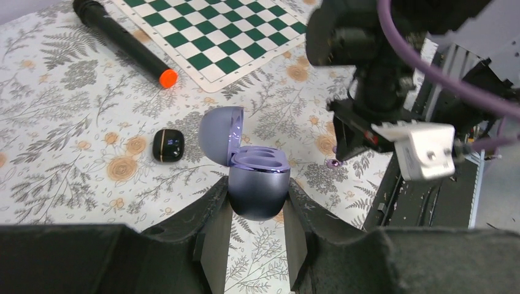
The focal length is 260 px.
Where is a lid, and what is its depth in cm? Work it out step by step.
Location: (221, 125)
Edges: (216, 162), (223, 106)
Apparent size = sqrt((223 - 216)^2 + (162 - 106)^2) = 56 px
Physical size ≈ 2.4 cm
Depth = focal length * physical size / apparent size = 260 * 2.4 / 56 = 11.1 cm
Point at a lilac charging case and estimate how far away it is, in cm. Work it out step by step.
Location: (257, 163)
Edges: (220, 107), (276, 214)
Apparent size = sqrt((276 - 220)^2 + (214 - 107)^2) = 121 px
Physical size ≈ 5.2 cm
Depth = focal length * physical size / apparent size = 260 * 5.2 / 121 = 11.2 cm
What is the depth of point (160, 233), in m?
0.071
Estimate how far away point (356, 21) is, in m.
0.229
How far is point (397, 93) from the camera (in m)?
0.282
